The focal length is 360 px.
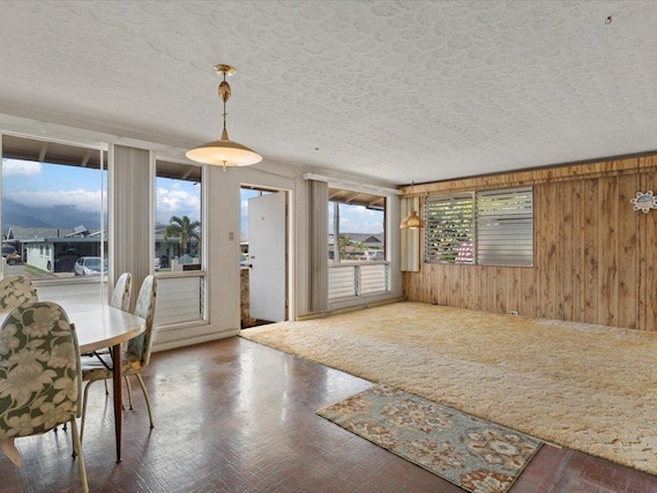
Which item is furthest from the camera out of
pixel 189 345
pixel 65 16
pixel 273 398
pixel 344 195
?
pixel 344 195

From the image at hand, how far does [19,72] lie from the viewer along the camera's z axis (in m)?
2.59

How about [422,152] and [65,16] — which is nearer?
[65,16]

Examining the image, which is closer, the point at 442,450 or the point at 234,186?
the point at 442,450

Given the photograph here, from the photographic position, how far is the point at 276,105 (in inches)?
130

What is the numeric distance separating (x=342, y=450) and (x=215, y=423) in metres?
0.94

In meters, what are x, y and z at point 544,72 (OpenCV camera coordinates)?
(1.57, -1.27, 2.72)

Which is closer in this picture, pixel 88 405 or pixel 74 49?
pixel 74 49

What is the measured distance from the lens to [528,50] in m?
2.41

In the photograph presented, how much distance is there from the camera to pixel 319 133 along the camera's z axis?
4.16 m

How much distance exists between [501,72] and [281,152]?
3023 millimetres

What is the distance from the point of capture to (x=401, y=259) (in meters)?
7.80

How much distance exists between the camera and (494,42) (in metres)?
2.32

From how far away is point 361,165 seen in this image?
5.93m

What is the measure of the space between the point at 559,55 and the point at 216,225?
3.87 metres

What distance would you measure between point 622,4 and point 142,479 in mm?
3599

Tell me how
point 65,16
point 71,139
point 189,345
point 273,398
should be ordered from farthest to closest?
point 189,345 > point 71,139 > point 273,398 > point 65,16

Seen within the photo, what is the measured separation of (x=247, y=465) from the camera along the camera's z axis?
2067 millimetres

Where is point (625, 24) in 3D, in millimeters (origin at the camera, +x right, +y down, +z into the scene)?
(1700, -1273, 2154)

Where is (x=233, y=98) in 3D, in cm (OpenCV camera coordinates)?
(-83, -129, 314)

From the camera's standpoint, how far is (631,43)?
2347mm

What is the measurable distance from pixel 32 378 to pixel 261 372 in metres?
2.22

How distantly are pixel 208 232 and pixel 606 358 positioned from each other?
15.7ft
